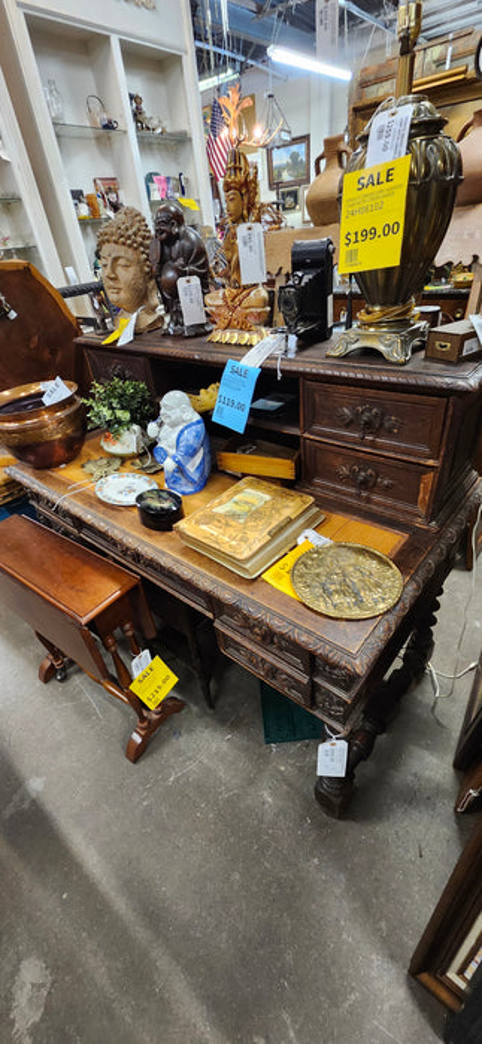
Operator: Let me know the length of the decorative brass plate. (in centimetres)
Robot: about 20.7 centimeters
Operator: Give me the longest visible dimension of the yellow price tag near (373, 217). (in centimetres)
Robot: about 19.0 centimeters
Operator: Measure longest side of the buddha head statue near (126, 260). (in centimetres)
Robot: about 27.9 centimeters
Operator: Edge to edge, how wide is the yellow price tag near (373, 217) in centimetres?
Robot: about 10.8 centimeters
